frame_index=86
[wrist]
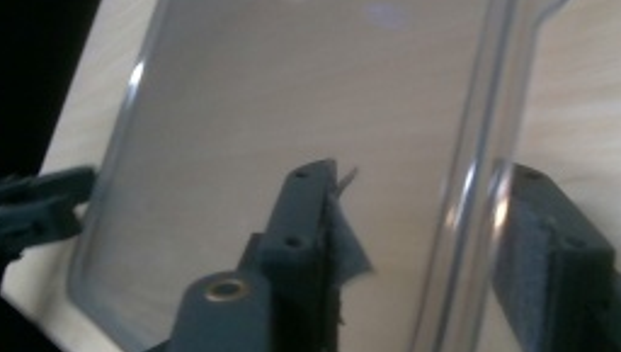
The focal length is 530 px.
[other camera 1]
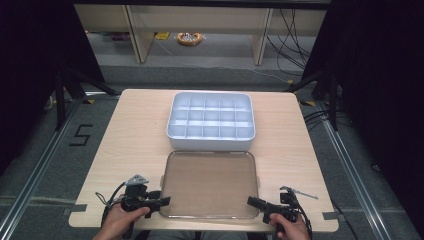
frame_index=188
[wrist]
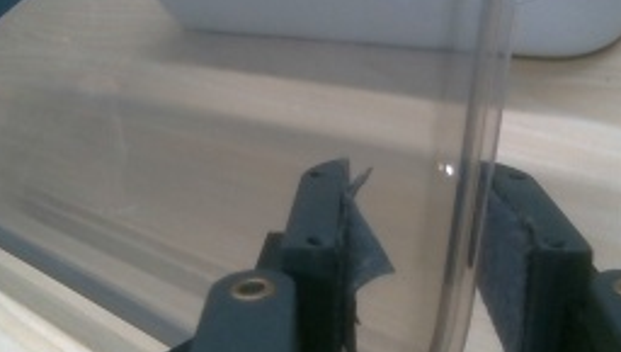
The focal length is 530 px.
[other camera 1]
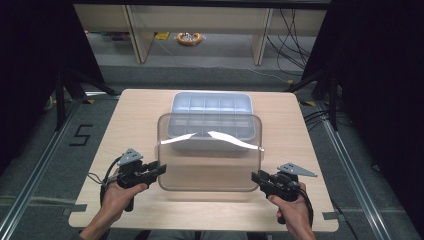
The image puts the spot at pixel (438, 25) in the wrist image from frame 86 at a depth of 17.4 cm.
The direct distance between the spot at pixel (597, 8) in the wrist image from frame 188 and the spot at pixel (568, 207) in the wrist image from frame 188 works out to 7.9 cm.
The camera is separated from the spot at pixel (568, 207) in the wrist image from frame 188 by 18.1 cm.
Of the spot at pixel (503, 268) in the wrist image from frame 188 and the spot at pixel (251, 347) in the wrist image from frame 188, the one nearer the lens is the spot at pixel (251, 347) in the wrist image from frame 188.
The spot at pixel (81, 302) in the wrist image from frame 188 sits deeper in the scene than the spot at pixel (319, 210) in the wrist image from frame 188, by 16.1 cm.
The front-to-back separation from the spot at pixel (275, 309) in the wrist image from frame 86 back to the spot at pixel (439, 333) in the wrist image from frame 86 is 5.1 cm.
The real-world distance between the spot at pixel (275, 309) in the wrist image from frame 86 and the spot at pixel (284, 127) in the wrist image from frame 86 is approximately 16.7 cm.
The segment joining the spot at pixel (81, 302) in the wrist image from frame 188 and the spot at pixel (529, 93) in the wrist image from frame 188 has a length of 21.9 cm.
